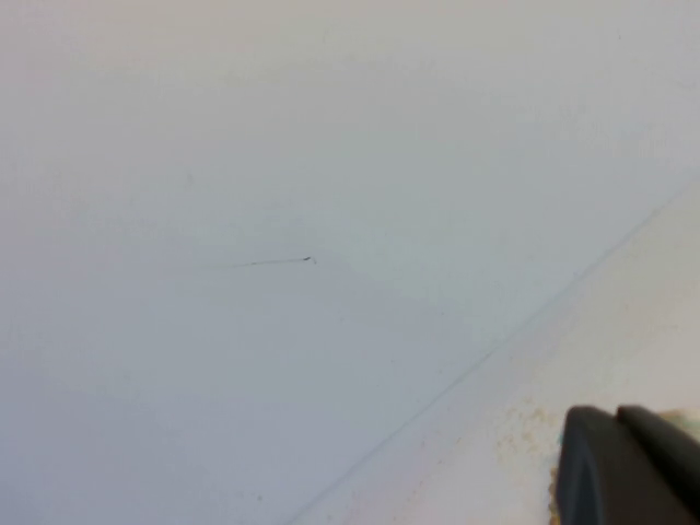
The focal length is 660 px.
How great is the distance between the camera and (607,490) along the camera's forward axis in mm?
87

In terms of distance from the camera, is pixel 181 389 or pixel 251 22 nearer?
pixel 251 22

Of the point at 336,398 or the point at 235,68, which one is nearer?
the point at 235,68

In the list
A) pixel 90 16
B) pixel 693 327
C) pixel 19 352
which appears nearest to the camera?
pixel 693 327

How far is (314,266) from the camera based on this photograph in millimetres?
572

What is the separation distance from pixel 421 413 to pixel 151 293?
0.271 metres

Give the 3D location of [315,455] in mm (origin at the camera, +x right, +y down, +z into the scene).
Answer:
(-25, 182, 649)

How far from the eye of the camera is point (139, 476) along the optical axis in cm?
66.7

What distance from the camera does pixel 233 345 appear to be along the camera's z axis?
0.604m

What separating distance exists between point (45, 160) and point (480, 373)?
1.347ft

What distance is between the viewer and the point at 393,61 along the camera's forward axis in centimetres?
50.5

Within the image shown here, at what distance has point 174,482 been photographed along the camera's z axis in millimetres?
669

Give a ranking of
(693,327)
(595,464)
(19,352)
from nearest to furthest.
(595,464)
(693,327)
(19,352)

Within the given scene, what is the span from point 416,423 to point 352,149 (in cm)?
26.3

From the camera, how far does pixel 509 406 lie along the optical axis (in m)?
0.526

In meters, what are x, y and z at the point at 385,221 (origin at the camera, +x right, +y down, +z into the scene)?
(0.037, -0.041, 0.553)

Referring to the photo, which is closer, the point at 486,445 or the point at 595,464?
the point at 595,464

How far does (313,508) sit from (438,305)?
0.818 feet

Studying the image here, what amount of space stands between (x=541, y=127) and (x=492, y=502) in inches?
11.20

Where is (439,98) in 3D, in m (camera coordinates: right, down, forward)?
(0.076, -0.133, 0.514)

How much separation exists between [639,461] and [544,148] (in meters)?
0.464

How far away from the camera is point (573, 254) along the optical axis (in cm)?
55.7

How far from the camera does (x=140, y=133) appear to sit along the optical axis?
534 mm
